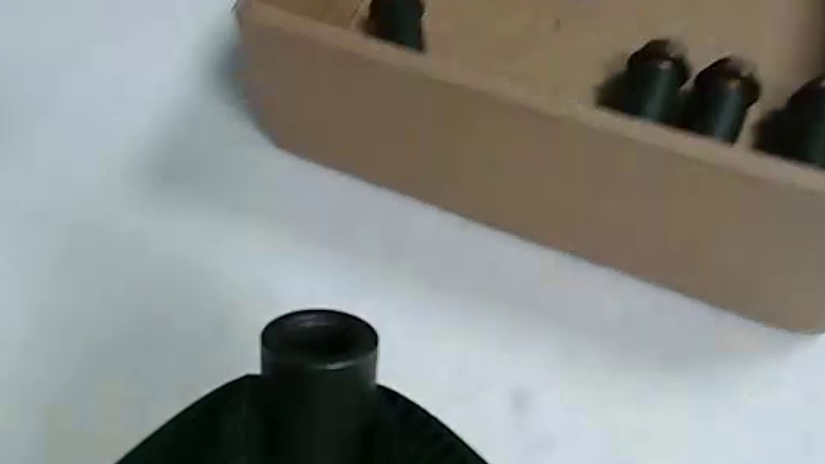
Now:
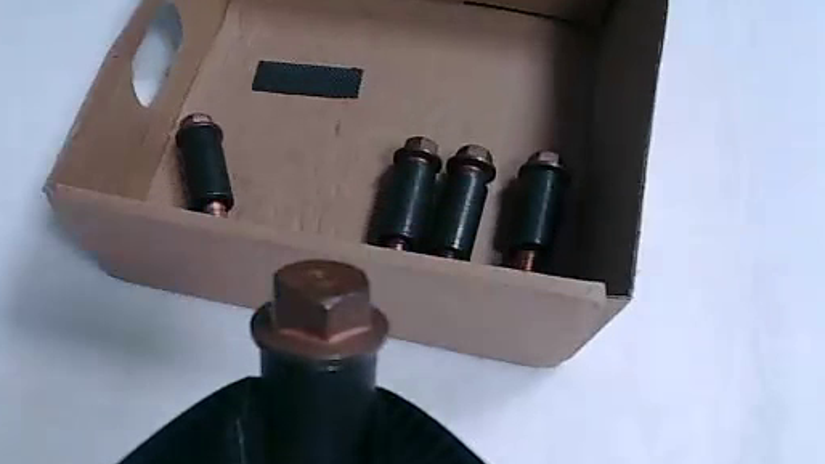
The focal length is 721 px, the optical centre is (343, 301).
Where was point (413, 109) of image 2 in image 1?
[652, 16]
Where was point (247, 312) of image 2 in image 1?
[431, 212]
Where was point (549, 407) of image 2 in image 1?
[802, 384]
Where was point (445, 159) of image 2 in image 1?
[695, 71]
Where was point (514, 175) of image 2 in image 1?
[780, 106]
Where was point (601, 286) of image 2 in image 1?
out of view
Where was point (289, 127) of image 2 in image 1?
[499, 17]
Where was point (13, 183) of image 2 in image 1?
[176, 37]
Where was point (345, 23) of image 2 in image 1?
out of view
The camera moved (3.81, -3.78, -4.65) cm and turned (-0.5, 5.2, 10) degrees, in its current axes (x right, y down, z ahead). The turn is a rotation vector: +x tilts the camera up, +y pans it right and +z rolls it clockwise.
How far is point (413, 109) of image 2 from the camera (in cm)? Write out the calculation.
Match in image 1: (652, 16)
Lens distortion: small
Corrected for the turn = (652, 16) rotated by (0.5, -5.2, -10) degrees = (526, -25)
Shift in y = -25 - 109 = -134 px
Pixels from centre = -25 - 301 = -326 px
Depth = (focal length * move down - pixels from centre * move ahead) / shift = (721 * (-3.78) - (-326) * (-4.65)) / (-134) = (-2725.38 - 1515.9) / (-134) = -4241.28 / (-134) = 31.7 cm
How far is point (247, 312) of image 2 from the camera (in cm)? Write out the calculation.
Match in image 1: (431, 212)
Lens distortion: small
Corrected for the turn = (431, 212) rotated by (0.5, -5.2, -10) degrees = (348, 198)
Shift in y = 198 - 312 = -114 px
Pixels from centre = 198 - 301 = -103 px
Depth = (focal length * move down - pixels from centre * move ahead) / shift = (721 * (-3.78) - (-103) * (-4.65)) / (-114) = (-2725.38 - 478.95) / (-114) = -3204.33 / (-114) = 28.1 cm
